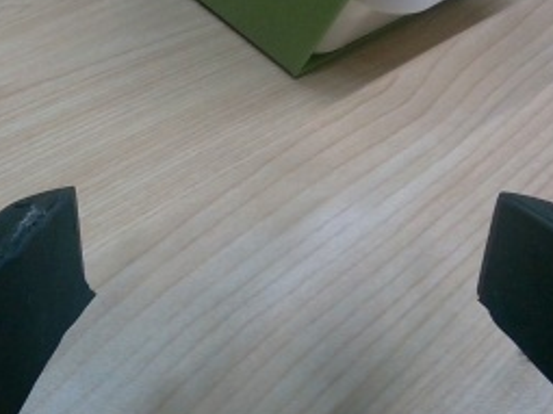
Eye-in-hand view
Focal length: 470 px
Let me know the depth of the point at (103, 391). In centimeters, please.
roughly 12 cm
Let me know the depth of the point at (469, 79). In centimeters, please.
roughly 20 cm
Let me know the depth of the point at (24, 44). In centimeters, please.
roughly 20 cm
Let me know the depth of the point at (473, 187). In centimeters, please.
roughly 17 cm
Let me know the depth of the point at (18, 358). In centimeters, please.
roughly 7 cm
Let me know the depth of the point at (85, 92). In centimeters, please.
roughly 19 cm
